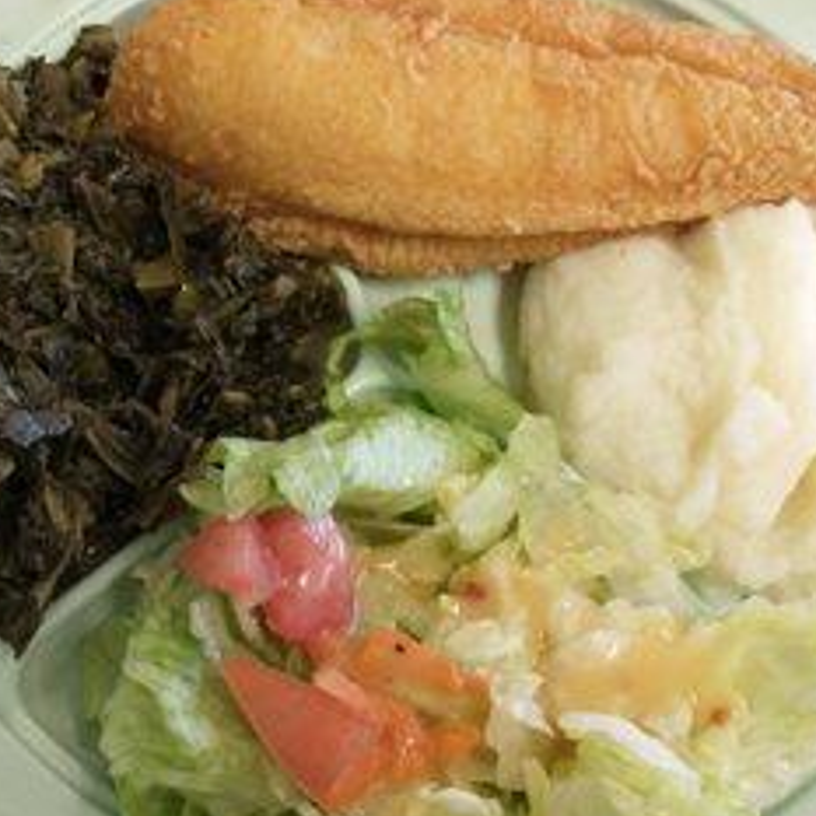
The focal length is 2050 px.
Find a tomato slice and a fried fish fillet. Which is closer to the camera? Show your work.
Tomato slice: pixel (309, 733), depth ≈ 36.4 cm
Fried fish fillet: pixel (481, 106), depth ≈ 41.7 cm
Comparison: 36.4 < 41.7
Closer: tomato slice
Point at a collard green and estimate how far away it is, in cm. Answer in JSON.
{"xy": [57, 330], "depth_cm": 40.8}
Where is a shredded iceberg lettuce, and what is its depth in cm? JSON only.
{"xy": [548, 642], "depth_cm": 37.8}
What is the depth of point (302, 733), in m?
0.365
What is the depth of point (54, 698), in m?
0.387
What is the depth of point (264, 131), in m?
0.420
